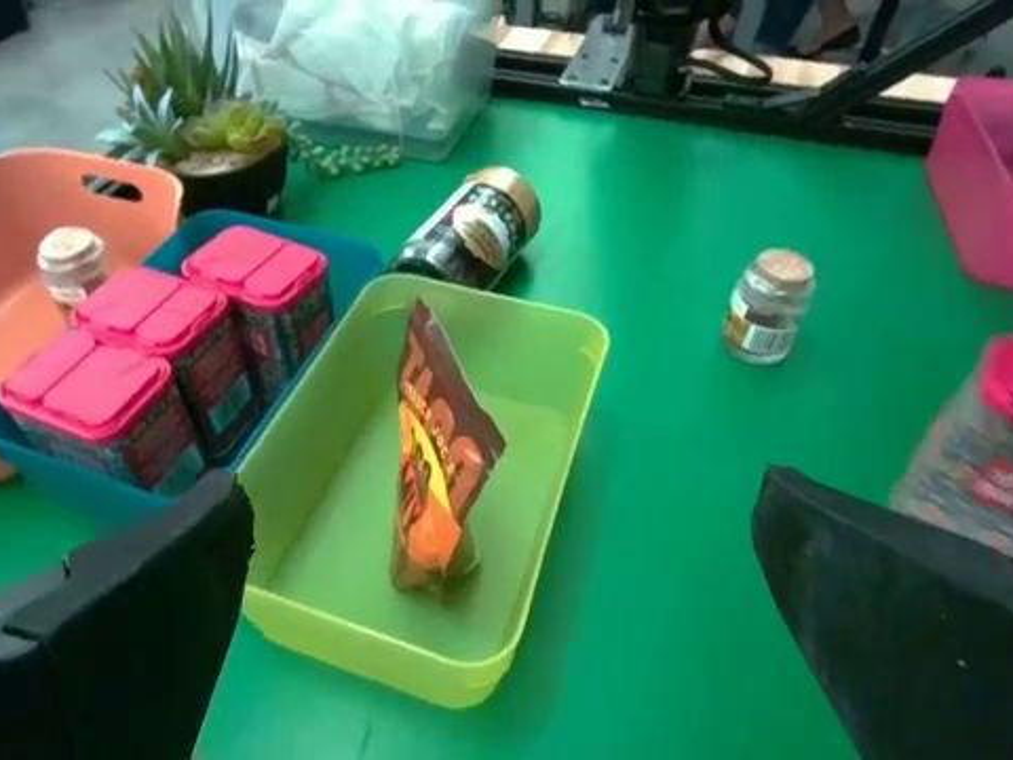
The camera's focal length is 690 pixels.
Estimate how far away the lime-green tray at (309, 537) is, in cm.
32.8
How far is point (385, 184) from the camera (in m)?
0.555
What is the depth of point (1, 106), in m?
2.708
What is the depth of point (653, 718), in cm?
27.1
